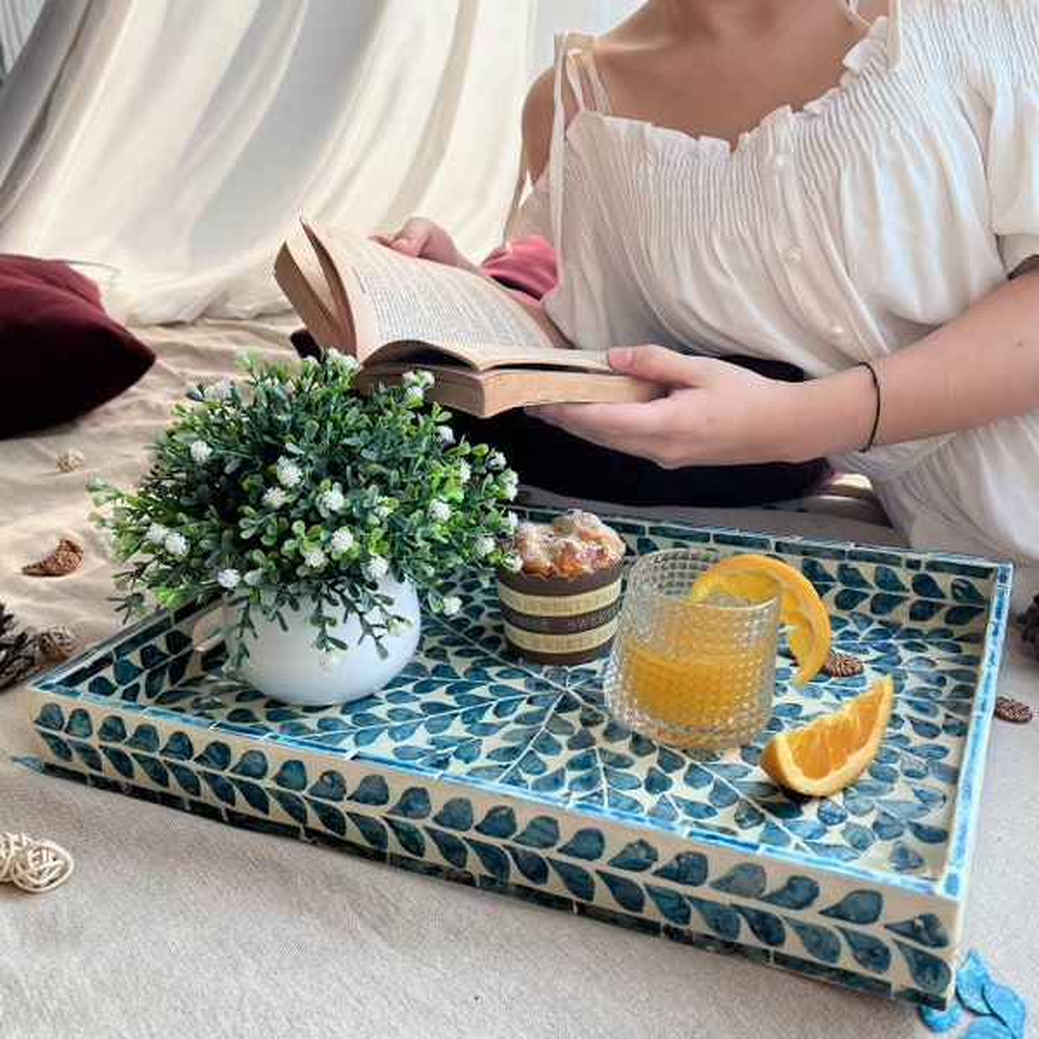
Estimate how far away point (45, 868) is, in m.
0.639
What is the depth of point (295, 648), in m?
0.711
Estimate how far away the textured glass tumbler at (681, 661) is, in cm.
68.2
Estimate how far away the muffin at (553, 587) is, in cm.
78.5
